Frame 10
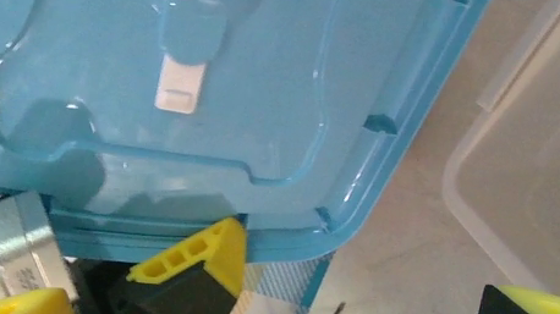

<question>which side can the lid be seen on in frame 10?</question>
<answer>Left.</answer>
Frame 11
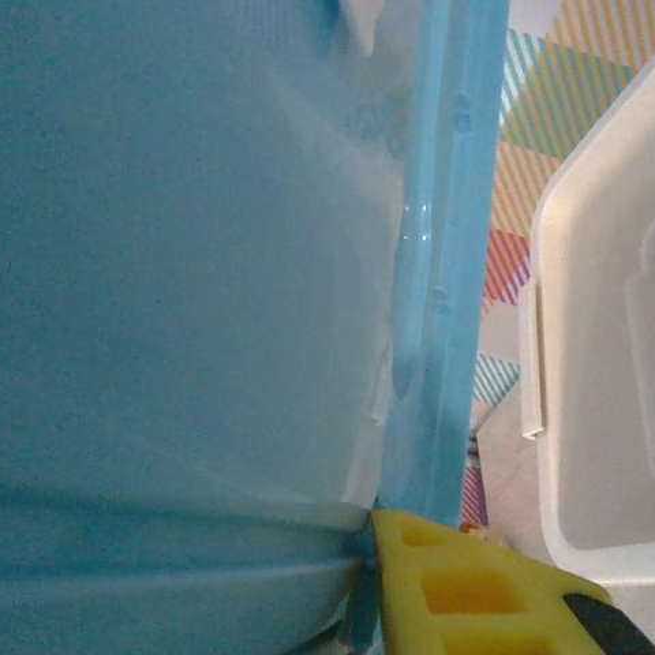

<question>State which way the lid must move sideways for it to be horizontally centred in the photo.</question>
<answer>Left.</answer>
